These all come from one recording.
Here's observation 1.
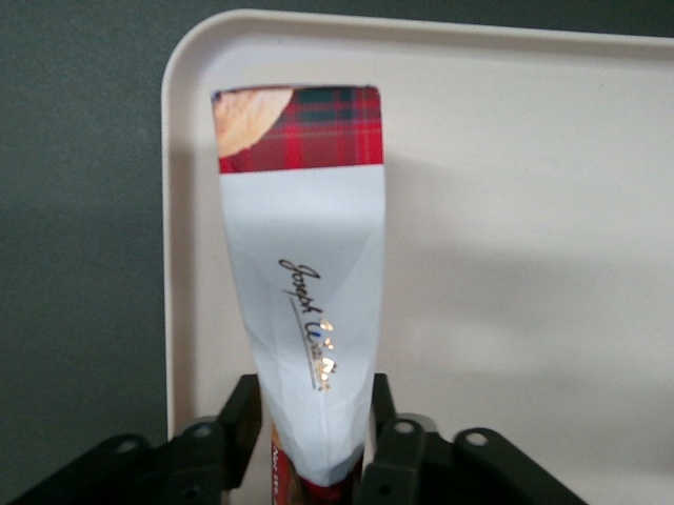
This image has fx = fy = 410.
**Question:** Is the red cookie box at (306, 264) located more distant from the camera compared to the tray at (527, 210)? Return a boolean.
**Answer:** False

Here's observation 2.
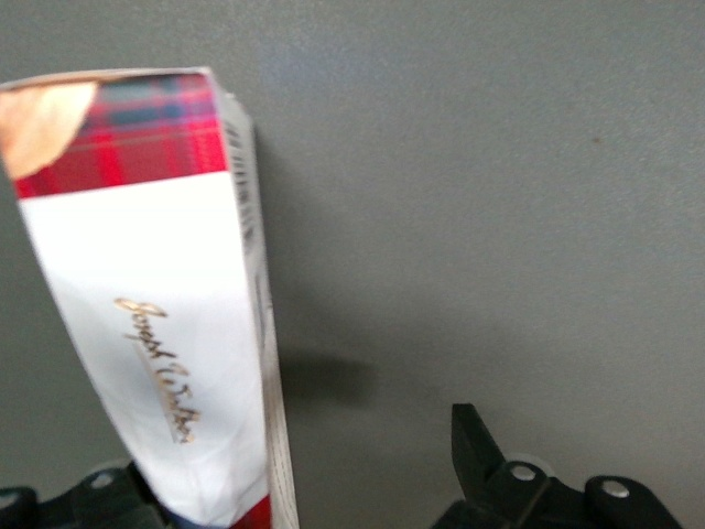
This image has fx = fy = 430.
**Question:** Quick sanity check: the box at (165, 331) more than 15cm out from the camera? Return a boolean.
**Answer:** False

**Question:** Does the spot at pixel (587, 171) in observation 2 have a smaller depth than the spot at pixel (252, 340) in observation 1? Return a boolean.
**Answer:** False

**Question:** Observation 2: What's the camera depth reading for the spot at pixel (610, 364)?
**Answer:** 18.6cm

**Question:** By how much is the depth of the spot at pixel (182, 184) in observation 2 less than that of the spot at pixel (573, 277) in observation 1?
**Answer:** 11.2cm

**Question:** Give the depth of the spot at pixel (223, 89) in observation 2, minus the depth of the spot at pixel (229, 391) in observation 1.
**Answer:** -4.1cm

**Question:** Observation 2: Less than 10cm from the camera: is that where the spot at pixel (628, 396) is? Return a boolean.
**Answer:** False

